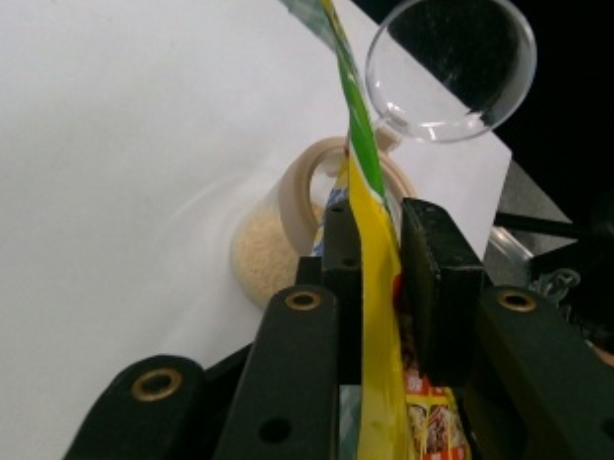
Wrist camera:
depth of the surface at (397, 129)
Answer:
0.229 m
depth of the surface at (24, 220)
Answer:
0.231 m
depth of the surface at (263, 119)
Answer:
0.327 m
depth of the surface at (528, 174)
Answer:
1.371 m
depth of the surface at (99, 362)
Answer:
0.224 m
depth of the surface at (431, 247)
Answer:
0.084 m
